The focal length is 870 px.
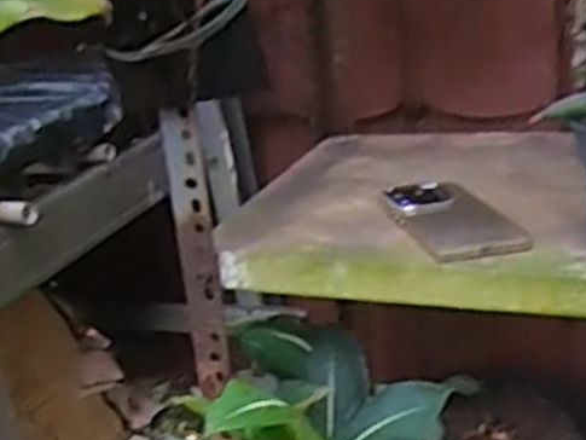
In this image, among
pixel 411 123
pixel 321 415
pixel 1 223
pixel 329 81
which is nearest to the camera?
pixel 321 415

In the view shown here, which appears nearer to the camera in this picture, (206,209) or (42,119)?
(206,209)

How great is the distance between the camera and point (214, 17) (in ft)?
2.004

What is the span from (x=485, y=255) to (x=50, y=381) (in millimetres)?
755

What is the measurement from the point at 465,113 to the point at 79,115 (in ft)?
1.776

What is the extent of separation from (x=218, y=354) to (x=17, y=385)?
1.774ft

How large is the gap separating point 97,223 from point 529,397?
1.760 ft

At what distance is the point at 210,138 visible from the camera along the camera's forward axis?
1.120 meters

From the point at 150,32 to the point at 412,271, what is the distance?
0.261 meters

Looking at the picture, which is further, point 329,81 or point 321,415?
point 329,81

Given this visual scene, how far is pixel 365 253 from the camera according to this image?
2.266 feet

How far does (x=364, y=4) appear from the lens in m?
1.052

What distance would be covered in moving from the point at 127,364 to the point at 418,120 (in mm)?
557

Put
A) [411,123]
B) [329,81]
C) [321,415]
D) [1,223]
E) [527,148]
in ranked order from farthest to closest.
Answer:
[411,123], [329,81], [527,148], [1,223], [321,415]

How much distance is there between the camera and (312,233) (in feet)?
2.410

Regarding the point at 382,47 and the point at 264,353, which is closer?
the point at 264,353

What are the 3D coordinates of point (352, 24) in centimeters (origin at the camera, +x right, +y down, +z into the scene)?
(7.2, -23.7, 105.2)

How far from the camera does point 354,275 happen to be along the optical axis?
67.6 cm

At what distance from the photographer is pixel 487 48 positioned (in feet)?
3.825

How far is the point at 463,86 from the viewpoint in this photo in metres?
1.184

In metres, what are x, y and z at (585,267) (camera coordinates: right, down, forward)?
(0.206, 0.034, 0.605)

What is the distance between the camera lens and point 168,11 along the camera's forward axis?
62.5 centimetres

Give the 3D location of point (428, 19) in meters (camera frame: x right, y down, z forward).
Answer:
(0.175, -0.259, 1.114)
